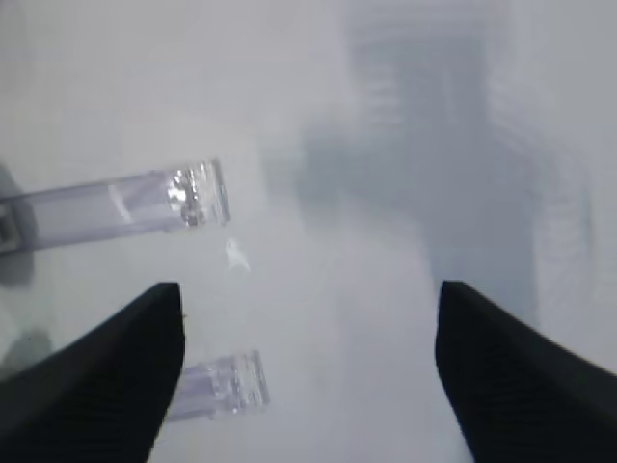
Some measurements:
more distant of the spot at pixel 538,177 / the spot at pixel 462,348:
The spot at pixel 538,177.
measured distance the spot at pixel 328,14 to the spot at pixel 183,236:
15 cm.
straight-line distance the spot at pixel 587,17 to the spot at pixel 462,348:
23 cm.
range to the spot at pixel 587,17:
25 cm.
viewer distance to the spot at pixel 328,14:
25 cm.
